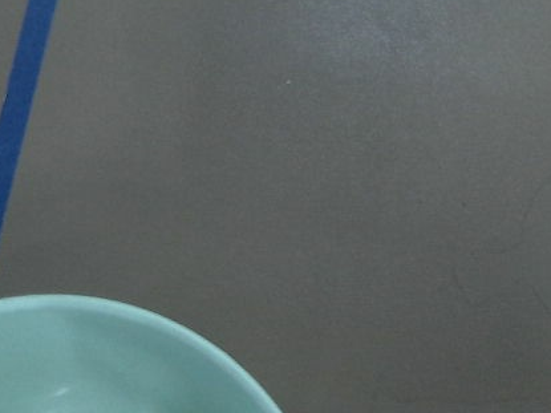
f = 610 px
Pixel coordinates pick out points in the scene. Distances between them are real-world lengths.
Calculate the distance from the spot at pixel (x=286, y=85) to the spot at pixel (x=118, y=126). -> Approx. 5.9 centimeters.
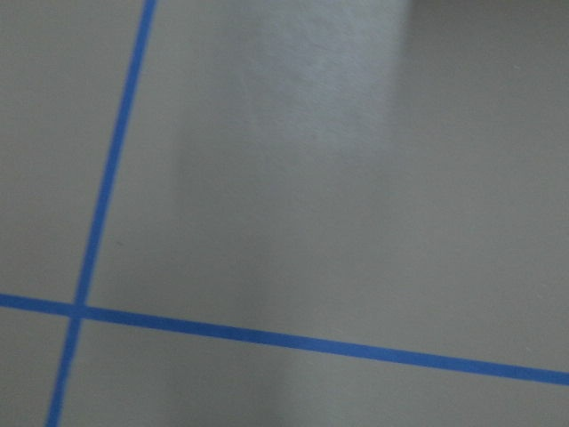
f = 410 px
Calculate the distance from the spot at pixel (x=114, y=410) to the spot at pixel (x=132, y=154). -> Approx. 20.0 centimeters.
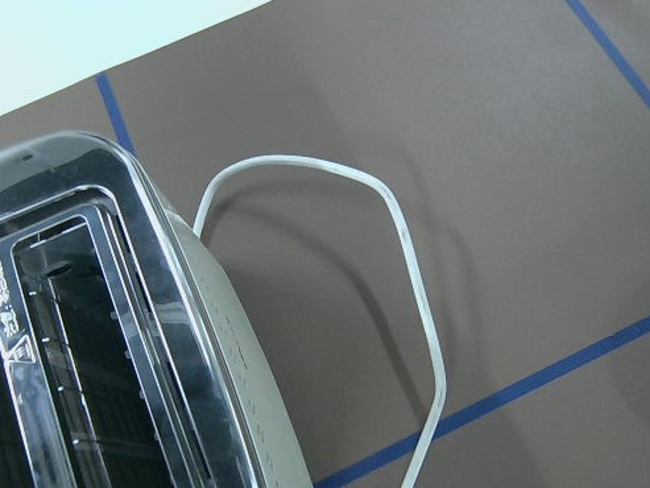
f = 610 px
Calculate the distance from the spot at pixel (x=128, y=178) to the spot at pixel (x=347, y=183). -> Approx. 22.0 centimeters.
